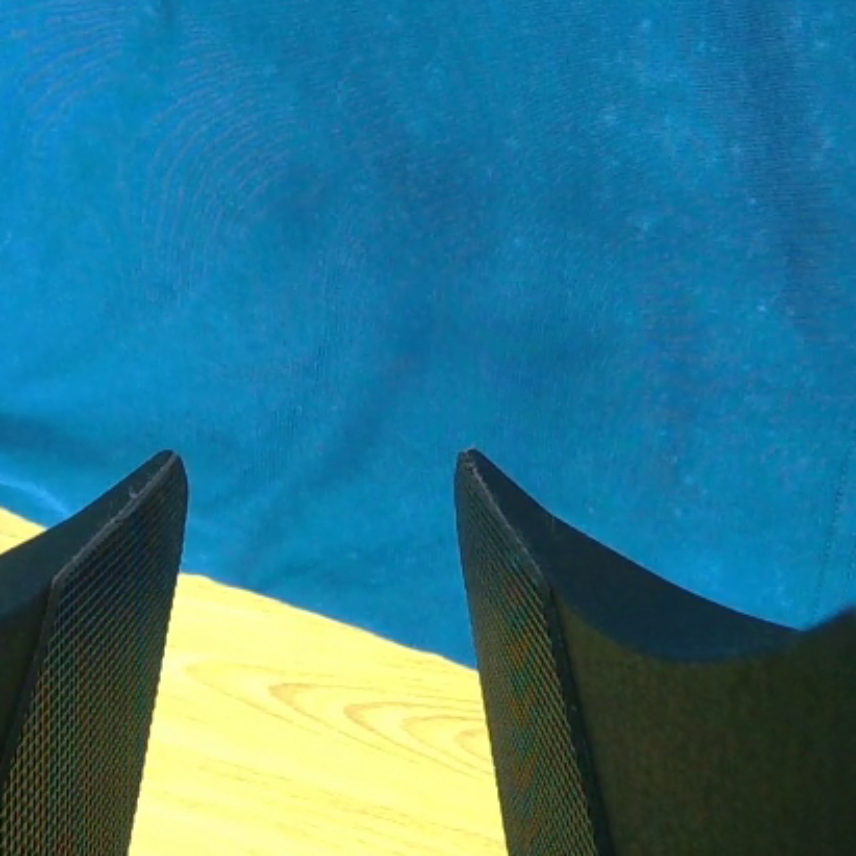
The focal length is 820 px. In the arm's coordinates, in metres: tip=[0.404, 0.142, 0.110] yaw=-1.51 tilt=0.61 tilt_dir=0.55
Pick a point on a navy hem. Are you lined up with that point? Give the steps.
Navy hem: pixel (328, 609)
Spot straight below the gripper: (430, 324)
Error right in the picture ≈ -0.034 m
Error up in the picture ≈ -0.107 m
Picture right, in the arm's axes = (cos(yaw), sin(yaw)) = (cos(-1.51), sin(-1.51)) = (0.061, -0.998)
Picture up, in the arm's axes = (-sin(yaw), cos(yaw)) = (0.998, 0.061)
Move = error right × picture right + error up × picture up = -0.034 × (0.061, -0.998) + (-0.107) × (0.998, 0.061) = (-0.109, 0.027) m
Goal = tip + move = (0.404, 0.142) + (-0.109, 0.027) = (0.295, 0.169) m
Distance to move = √((-0.109)² + 0.027²) = 0.112 m
Lined up (within 0.02 m)? 0.112 ≥ 0.02, so no
